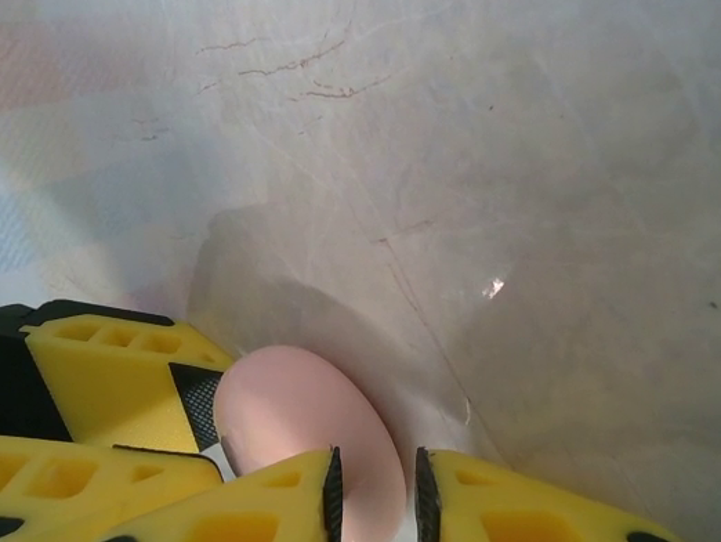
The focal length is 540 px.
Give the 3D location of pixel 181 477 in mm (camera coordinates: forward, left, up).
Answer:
(109, 36, -41)

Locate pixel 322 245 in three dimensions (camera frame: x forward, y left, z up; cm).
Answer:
(10.2, 0.7, 0.5)

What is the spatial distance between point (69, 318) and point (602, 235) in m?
0.147

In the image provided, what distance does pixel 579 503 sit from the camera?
6.8cm

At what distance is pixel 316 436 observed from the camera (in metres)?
0.096

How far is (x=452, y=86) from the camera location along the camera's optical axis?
0.069m

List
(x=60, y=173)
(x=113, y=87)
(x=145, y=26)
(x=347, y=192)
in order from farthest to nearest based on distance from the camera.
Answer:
(x=60, y=173)
(x=113, y=87)
(x=145, y=26)
(x=347, y=192)

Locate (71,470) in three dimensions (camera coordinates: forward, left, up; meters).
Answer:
(0.106, 0.057, -0.039)

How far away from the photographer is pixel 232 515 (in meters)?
0.069

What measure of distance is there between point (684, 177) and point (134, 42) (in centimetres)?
11.9

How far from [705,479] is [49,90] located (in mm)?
202

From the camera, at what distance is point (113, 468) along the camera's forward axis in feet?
0.349

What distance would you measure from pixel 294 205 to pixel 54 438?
109mm

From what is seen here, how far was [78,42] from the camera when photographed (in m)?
0.147

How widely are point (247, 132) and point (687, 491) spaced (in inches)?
3.62

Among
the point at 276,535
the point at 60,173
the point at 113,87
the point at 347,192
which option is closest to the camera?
the point at 276,535

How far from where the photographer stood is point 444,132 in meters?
0.073

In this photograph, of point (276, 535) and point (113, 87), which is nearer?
point (276, 535)

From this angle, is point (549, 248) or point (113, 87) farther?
point (113, 87)

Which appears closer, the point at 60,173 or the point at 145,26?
the point at 145,26

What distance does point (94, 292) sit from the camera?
0.764 feet

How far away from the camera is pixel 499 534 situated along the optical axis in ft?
0.225

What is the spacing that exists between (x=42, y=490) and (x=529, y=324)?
0.308 feet
